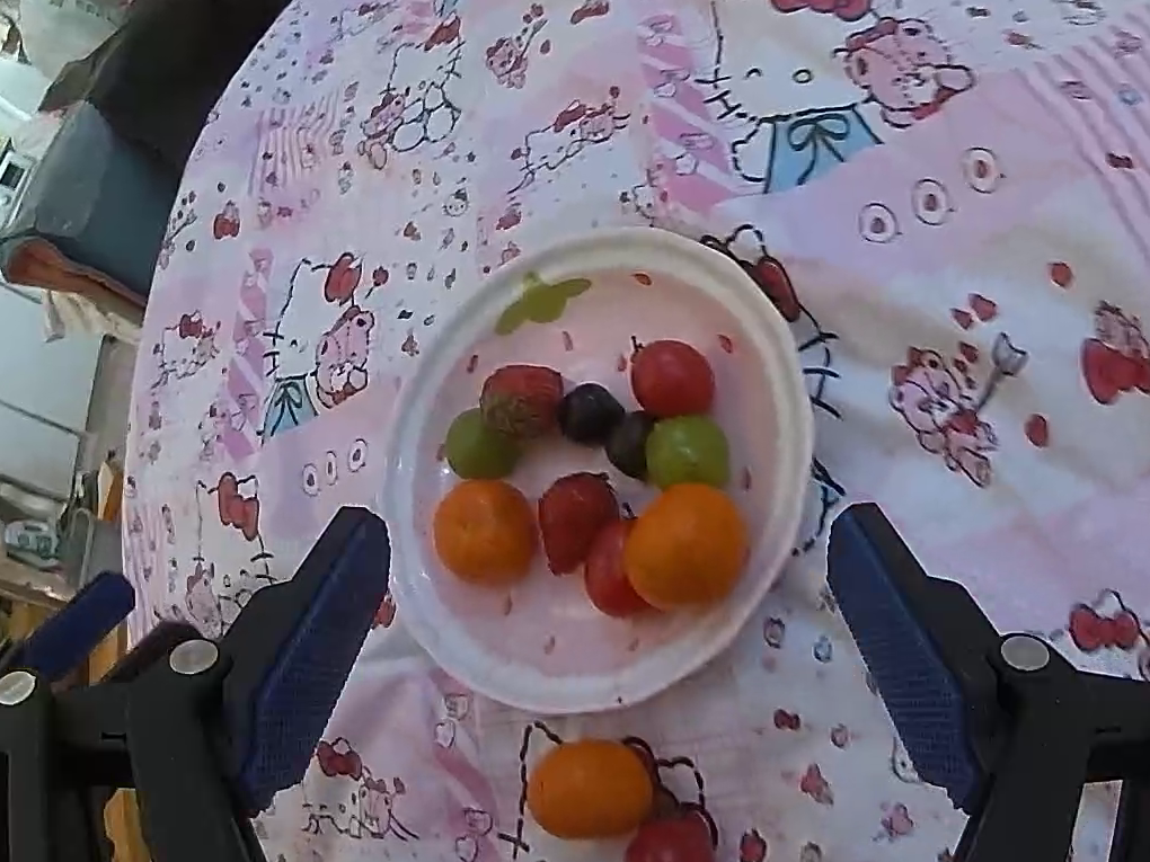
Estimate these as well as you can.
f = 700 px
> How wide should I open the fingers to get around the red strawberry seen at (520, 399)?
Approx. 3.2 cm.
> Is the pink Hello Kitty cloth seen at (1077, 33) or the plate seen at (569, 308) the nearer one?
The pink Hello Kitty cloth.
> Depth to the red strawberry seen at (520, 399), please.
Approx. 27.7 cm.
